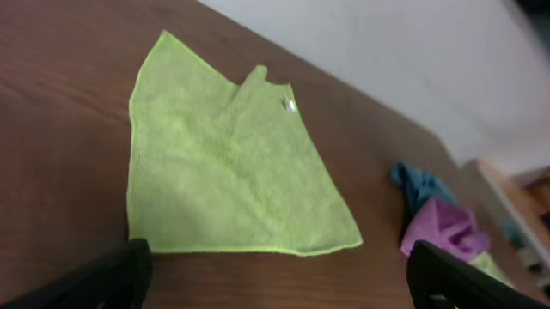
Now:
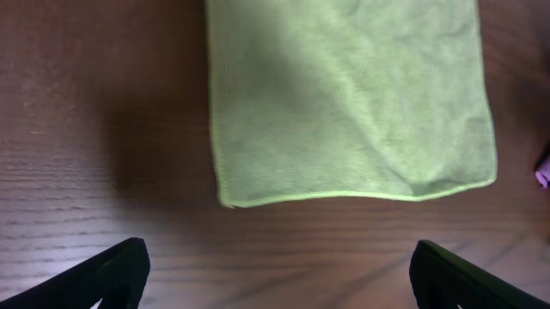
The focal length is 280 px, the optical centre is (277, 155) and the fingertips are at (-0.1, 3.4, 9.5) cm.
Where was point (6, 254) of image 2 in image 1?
out of view
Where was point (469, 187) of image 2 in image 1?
[343, 247]
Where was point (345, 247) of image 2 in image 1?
[251, 301]
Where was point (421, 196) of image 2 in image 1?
[305, 253]
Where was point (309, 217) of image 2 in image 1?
[212, 271]
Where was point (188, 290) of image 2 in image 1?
out of view
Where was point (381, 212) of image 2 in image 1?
[280, 273]
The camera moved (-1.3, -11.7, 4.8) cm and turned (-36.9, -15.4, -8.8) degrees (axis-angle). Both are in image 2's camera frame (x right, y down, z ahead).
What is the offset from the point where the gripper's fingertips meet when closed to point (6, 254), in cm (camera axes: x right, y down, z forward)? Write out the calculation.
Same point in image 1: out of view, so can't triangulate
Depth by eye ≈ 13.8 cm
Right of the camera ≈ -13.5 cm
Down from the camera ≈ 5.0 cm
Offset = (right, down, depth) - fingertips = (-13.5, 5.0, 13.8) - (-0.1, 3.4, 9.5) = (-13.4, 1.6, 4.3) cm
Between the fingers? no
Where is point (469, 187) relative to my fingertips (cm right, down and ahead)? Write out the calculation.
Same point in image 1: (343, 247)
Lens distortion: small
Corrected for the turn = (343, 247) rotated by (36.9, 15.4, 8.8) degrees = (429, 76)
Shift in y = 76 - 187 = -111 px
Pixels from centre = 76 - 155 = -79 px
Depth = (focal length × move down - pixels from centre × move ahead) / shift = (280 × (-11.7) - (-79) × 4.8) / (-111) = (-3276 - (-379.2)) / (-111) = -2896.8 / (-111) = 26.1 cm
Right of the camera ≈ 18.2 cm
Down from the camera ≈ 3.0 cm
Offset = (right, down, depth) - fingertips = (18.2, 3.0, 26.1) - (-0.1, 3.4, 9.5) = (18.3, -0.4, 16.6) cm
Between the fingers? no
